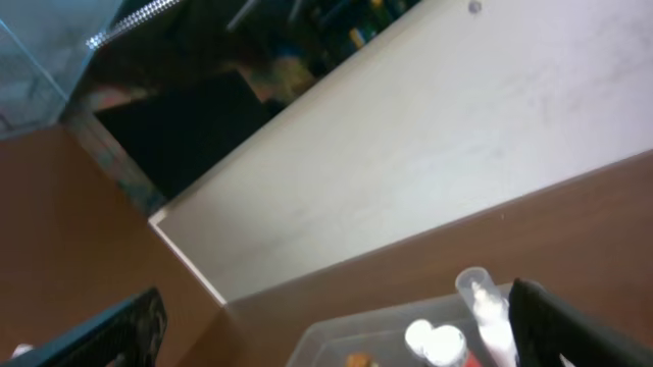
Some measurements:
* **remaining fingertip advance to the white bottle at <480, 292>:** 0.15 meters
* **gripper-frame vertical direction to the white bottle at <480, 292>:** Down
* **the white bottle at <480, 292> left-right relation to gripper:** Right
